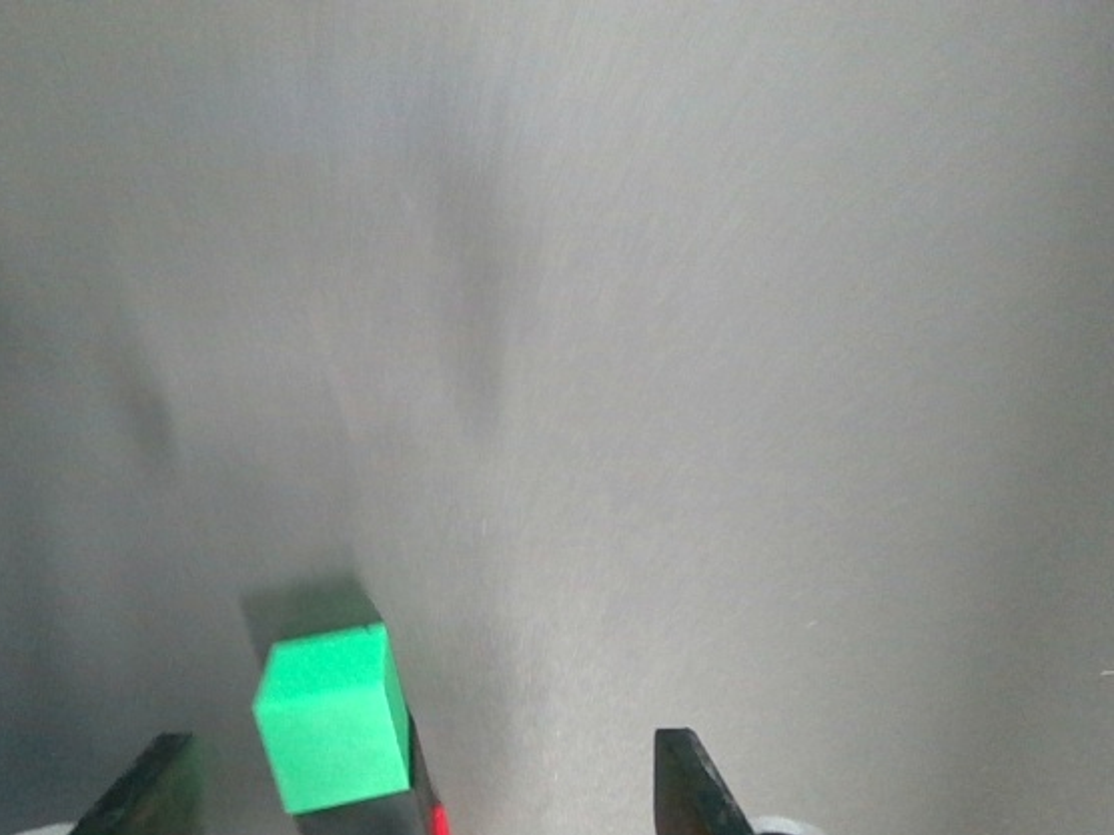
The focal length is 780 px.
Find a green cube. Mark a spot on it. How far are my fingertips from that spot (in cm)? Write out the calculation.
Where the fingertips would meet: at (430, 782), depth ≈ 16.4 cm
Green cube: at (333, 715), depth ≈ 20.5 cm
Ahead = object depth - fingertip depth = 20.5 - 16.4 = 4.1 cm
Right of the fingertips ≈ -2.8 cm
Down from the fingertips ≈ -0.2 cm
Total distance = sqrt(ahead^2 + right^2 + down^2) = sqrt(4.1^2 + (-2.8)^2 + (-0.2)^2) = 5.0 cm
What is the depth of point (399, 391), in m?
0.225
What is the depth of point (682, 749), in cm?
13.6
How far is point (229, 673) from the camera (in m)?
0.244
